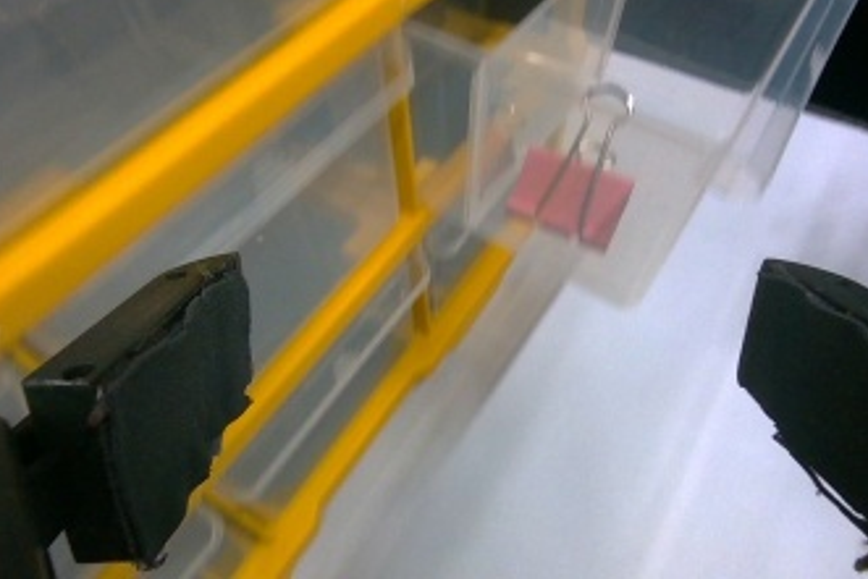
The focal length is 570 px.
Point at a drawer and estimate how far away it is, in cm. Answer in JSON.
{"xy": [279, 459], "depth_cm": 19.8}
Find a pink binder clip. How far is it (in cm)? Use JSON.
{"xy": [567, 192], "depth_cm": 17.9}
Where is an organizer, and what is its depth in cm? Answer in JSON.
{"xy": [253, 216], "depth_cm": 13.3}
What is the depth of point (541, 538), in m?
0.266
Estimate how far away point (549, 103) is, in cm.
16.2
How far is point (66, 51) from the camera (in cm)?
9.7
